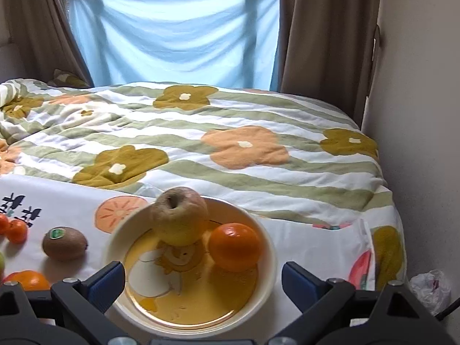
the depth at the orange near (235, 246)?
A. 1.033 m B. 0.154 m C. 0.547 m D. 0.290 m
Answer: D. 0.290 m
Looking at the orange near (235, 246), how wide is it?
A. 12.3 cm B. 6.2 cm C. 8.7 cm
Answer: B. 6.2 cm
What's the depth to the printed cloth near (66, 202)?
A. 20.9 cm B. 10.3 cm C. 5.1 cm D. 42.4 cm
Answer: D. 42.4 cm
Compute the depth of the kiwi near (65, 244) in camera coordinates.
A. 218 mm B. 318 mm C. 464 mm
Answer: B. 318 mm
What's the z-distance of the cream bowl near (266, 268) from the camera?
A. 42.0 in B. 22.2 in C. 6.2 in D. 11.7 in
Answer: D. 11.7 in
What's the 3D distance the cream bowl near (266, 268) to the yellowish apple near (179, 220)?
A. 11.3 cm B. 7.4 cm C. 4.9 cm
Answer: A. 11.3 cm
